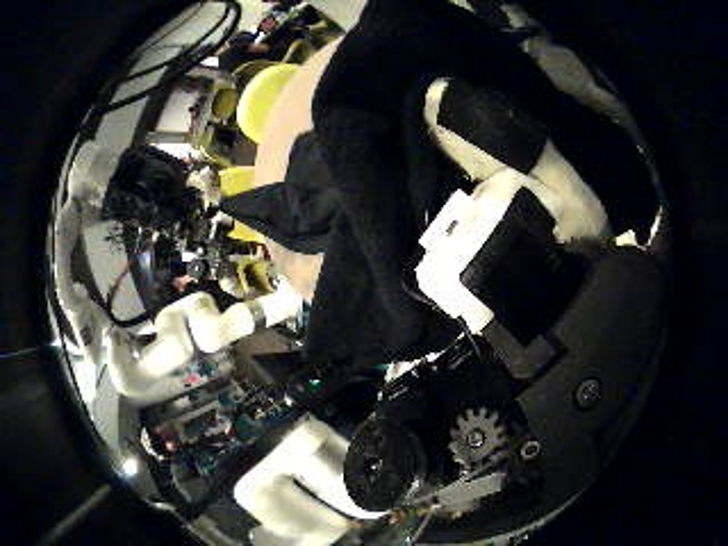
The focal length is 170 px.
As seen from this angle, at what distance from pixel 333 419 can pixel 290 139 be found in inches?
28.39

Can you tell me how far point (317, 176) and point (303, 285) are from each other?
267 mm

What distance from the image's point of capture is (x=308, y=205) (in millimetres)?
358

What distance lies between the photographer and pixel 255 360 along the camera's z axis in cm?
39.9

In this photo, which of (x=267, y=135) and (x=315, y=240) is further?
(x=267, y=135)

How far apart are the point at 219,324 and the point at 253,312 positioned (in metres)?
0.101

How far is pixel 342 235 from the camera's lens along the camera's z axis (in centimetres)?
32.0

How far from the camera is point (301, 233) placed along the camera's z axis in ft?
1.266

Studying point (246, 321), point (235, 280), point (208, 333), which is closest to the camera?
point (208, 333)

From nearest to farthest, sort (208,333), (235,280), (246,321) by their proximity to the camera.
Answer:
1. (208,333)
2. (246,321)
3. (235,280)

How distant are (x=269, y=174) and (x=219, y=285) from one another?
1291 mm

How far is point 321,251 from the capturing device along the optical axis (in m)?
0.369

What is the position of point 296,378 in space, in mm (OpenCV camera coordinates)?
(-142, 256, 342)

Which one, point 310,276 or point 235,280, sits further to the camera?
point 235,280

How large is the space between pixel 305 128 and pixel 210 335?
1.878ft

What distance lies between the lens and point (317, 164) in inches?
13.32

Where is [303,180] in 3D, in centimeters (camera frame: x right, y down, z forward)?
(-12.9, -20.7, 36.8)

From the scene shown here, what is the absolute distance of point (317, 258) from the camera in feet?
1.282

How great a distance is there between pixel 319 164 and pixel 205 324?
0.459m

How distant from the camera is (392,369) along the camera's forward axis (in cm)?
38.5

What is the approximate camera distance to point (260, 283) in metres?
1.702

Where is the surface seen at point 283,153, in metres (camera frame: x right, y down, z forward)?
(-0.217, -0.334, 0.413)
